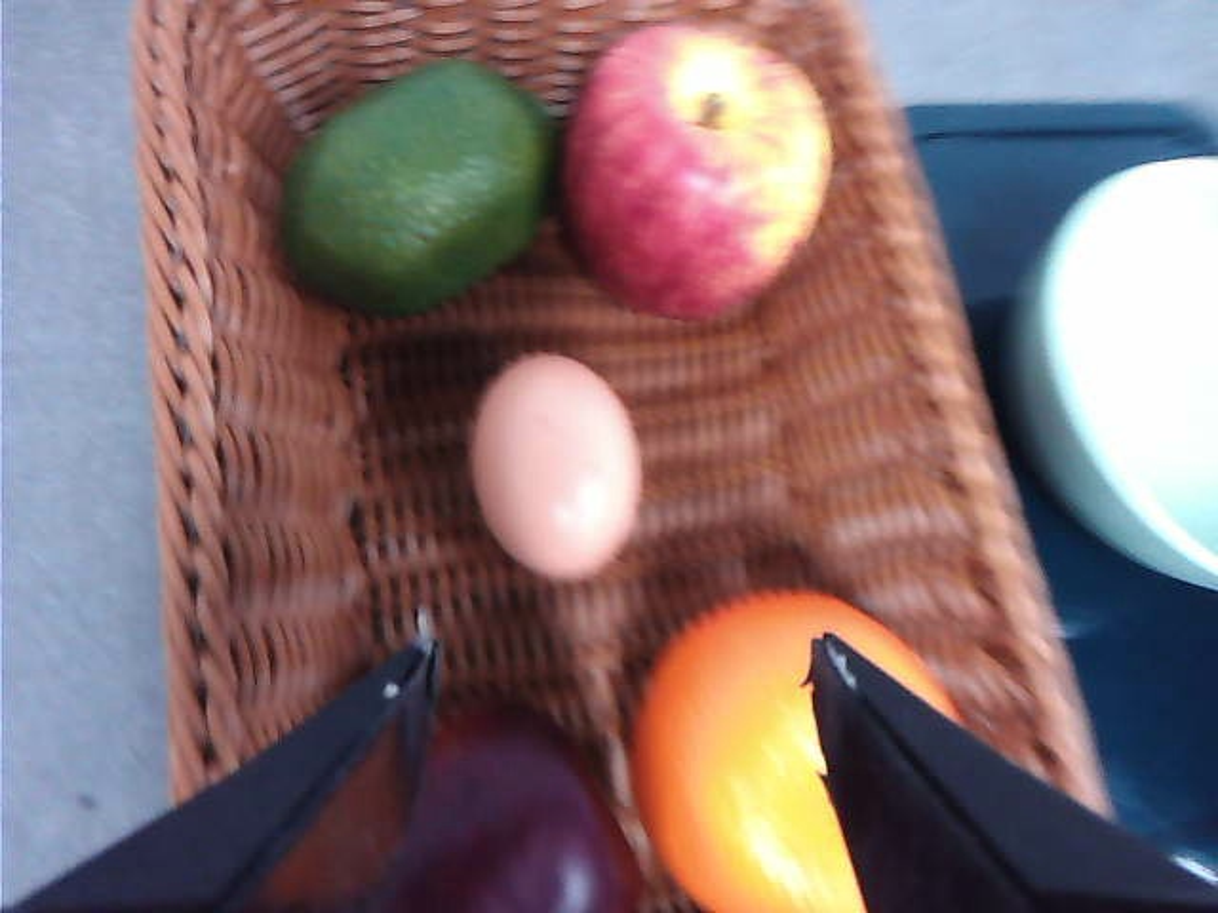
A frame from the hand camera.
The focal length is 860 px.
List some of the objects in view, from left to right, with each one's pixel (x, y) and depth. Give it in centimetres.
- green avocado: [438, 177]; 21.5 cm
- dark purple fruit: [507, 816]; 17.3 cm
- brown egg: [554, 453]; 21.6 cm
- red apple: [697, 160]; 21.3 cm
- orange fruit: [727, 761]; 18.8 cm
- brown wicker basket: [836, 434]; 25.5 cm
- white bowl: [1112, 362]; 30.9 cm
- dark blue tray: [1142, 643]; 29.0 cm

